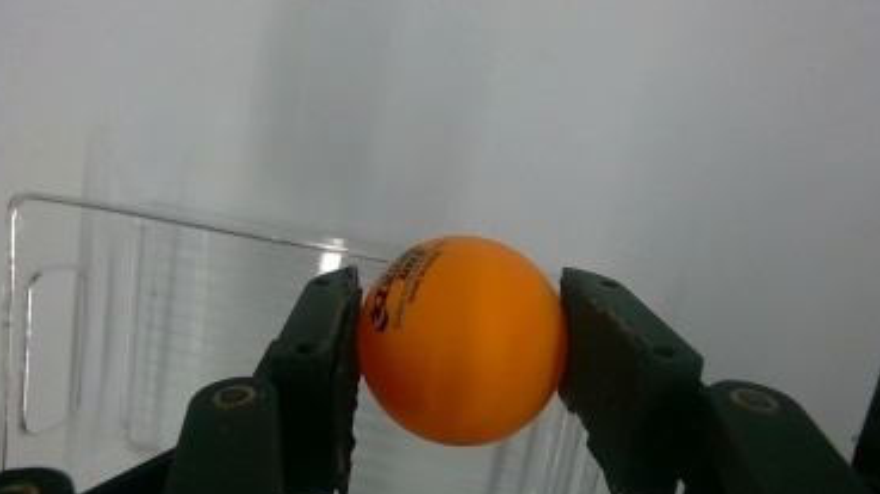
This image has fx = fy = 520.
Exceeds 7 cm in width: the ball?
no
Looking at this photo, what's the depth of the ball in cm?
7.5
